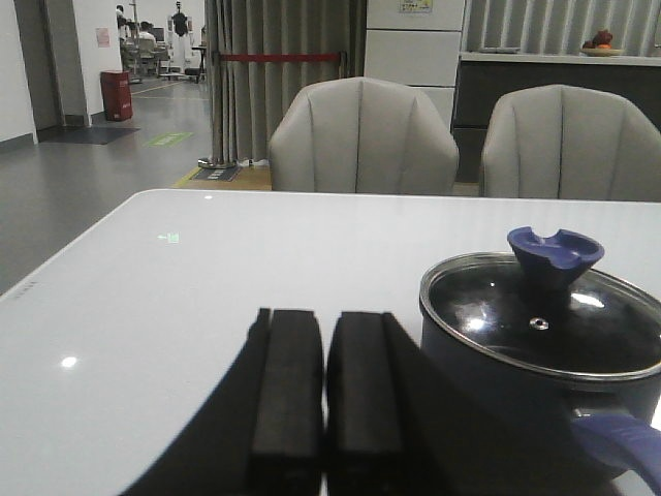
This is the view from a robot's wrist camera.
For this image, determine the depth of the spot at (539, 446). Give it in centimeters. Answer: 7.0 centimeters
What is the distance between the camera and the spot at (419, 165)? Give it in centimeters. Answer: 131.8 centimeters
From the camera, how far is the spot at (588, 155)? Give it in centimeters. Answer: 132.6 centimeters
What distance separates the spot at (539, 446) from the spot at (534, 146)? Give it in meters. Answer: 1.378 meters
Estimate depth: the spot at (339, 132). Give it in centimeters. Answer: 137.0 centimeters
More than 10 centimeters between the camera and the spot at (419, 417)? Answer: No
